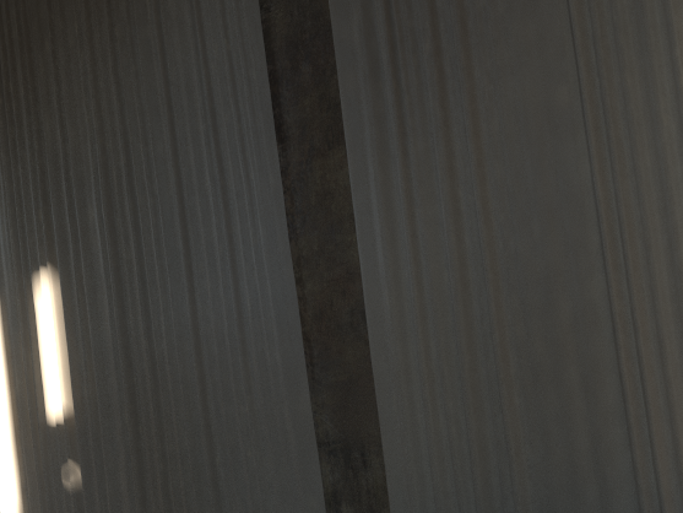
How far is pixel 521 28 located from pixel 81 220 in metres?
6.52

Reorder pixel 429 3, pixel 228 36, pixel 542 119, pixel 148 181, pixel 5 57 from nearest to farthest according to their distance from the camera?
pixel 542 119
pixel 429 3
pixel 228 36
pixel 148 181
pixel 5 57

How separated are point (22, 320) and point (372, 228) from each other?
6.21 m

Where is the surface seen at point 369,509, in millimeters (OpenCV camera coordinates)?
(271, 2447, 10231)

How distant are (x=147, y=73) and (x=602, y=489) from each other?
23.6ft

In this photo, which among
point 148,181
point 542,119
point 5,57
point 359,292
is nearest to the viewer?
point 542,119

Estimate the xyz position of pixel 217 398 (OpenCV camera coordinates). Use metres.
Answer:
(-1.34, 1.54, 11.63)

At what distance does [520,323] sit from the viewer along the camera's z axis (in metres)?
8.98

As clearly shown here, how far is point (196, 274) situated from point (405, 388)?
322 cm

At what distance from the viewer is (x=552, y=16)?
8.93 m

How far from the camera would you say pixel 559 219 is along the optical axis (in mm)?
8780

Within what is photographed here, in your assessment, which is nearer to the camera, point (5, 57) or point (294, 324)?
point (294, 324)

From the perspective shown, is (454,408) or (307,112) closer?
(454,408)

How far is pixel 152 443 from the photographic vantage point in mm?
12389

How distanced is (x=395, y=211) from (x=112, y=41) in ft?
16.1

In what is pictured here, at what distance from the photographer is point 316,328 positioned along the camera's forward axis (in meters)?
10.8

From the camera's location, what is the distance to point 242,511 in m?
11.2

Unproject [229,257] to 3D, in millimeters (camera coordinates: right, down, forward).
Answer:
(-1179, 18, 11518)

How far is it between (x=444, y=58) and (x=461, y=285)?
6.64 feet

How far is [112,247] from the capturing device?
13.0 metres

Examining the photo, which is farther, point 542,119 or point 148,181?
point 148,181

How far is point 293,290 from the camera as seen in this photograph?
35.8ft

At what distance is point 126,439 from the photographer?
12.7 metres
